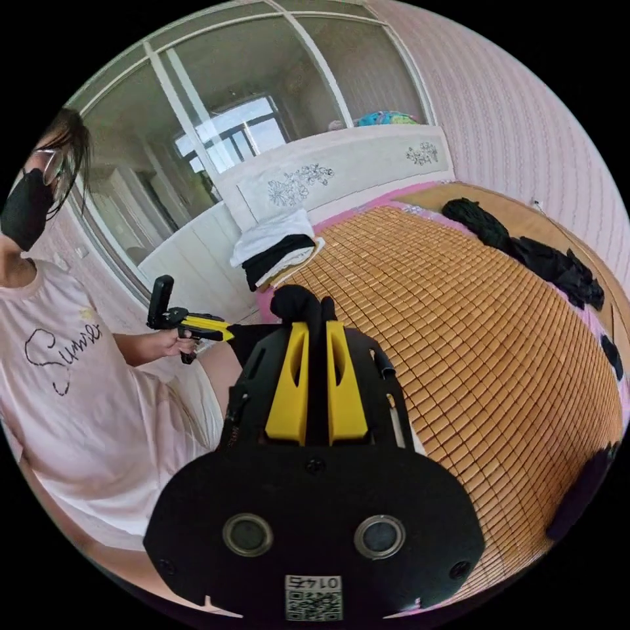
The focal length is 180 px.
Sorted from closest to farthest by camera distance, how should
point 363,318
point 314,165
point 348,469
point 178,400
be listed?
point 348,469, point 178,400, point 363,318, point 314,165

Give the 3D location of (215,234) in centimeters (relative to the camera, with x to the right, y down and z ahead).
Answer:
(-69.3, -60.9, 107.7)

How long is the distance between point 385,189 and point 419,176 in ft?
1.345

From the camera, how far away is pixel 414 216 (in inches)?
33.64

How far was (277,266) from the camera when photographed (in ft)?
2.509

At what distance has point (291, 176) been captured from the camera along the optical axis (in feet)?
2.985

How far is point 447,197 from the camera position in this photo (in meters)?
0.923

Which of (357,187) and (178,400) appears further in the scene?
(357,187)

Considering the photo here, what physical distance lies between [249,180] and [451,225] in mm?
1154

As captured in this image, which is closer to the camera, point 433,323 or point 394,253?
point 433,323

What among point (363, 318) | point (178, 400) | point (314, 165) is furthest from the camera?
point (314, 165)

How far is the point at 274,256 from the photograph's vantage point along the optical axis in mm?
718

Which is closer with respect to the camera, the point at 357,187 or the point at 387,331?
the point at 387,331

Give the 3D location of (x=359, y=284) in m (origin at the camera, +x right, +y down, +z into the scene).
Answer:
(0.159, -0.136, 0.633)

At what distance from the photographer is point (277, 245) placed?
0.676 m

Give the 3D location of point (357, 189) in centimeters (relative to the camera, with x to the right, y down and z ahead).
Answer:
(29.5, -92.9, 107.1)

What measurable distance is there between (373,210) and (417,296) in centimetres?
85.1

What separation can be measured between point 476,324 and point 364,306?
34.2 centimetres

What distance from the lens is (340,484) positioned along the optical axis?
3.9cm

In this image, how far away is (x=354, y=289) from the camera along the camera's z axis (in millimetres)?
628

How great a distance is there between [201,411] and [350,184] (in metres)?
1.445

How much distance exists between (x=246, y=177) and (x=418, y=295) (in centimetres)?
110.8

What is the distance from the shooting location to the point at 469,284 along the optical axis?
0.473 m
